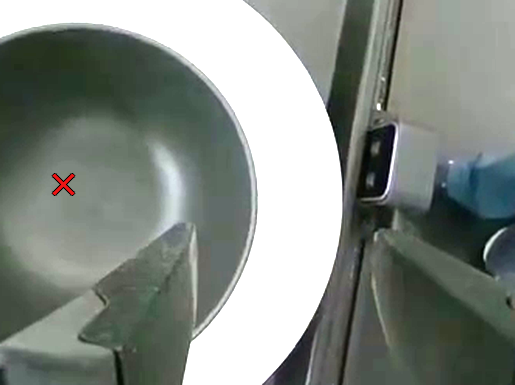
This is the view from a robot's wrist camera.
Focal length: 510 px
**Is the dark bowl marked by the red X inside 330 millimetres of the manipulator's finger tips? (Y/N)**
Y

